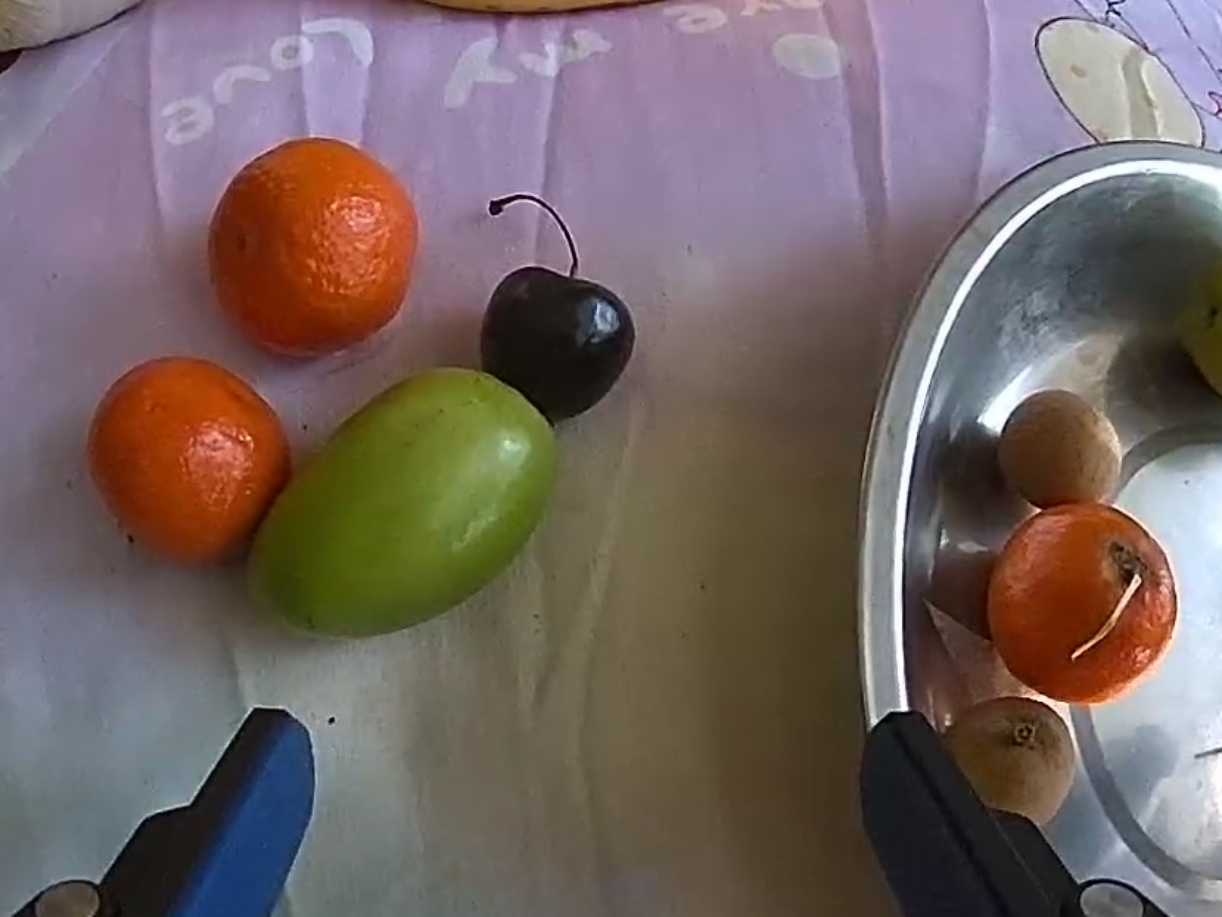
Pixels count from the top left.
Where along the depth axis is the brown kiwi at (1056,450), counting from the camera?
15.6 cm
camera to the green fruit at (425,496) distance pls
13.7 cm
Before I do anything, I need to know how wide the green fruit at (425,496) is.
3.4 cm
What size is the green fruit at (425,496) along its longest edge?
5.2 cm
